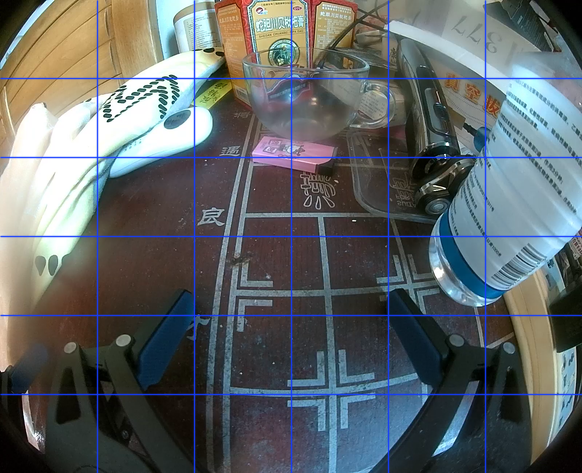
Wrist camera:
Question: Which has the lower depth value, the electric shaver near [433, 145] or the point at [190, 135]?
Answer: the electric shaver near [433, 145]

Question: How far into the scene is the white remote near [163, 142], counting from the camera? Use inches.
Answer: ~7.1 in

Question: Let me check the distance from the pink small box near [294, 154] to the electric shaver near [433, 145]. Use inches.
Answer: ~4.5 in

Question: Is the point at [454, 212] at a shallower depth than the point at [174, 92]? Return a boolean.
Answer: true

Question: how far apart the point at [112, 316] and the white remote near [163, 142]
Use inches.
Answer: ~6.3 in

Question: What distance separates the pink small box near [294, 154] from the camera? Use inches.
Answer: ~7.2 in

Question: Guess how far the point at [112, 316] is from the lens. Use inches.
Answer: ~4.5 in

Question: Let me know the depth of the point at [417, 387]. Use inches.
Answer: ~3.4 in

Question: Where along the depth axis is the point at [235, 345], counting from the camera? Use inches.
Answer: ~4.3 in

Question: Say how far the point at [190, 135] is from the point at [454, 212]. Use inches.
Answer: ~8.7 in

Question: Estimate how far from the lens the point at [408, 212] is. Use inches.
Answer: ~6.3 in

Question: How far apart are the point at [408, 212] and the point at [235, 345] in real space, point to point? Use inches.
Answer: ~6.0 in

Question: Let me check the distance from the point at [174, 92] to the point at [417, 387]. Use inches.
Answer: ~13.0 in

